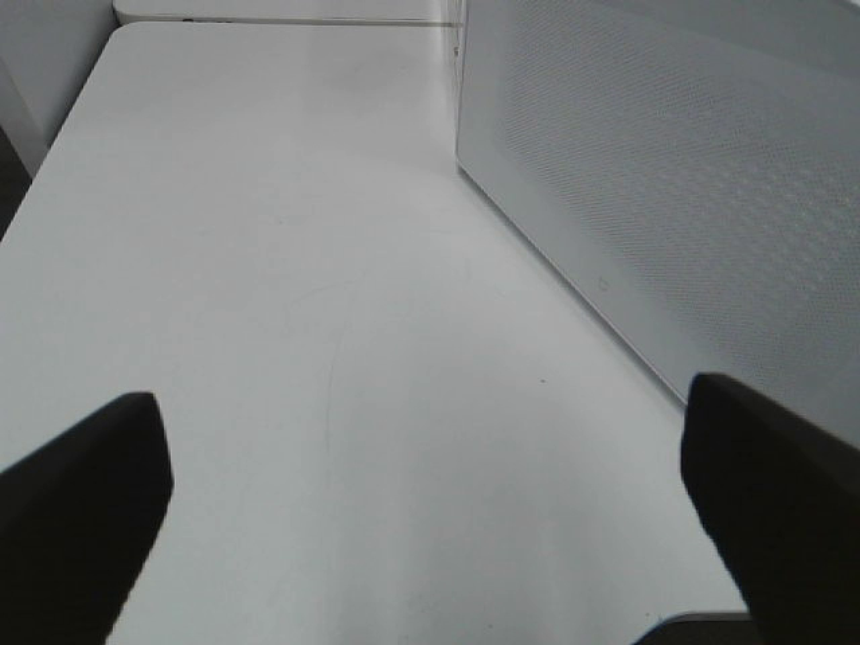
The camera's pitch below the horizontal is 52 deg.
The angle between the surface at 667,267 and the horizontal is 90 deg.
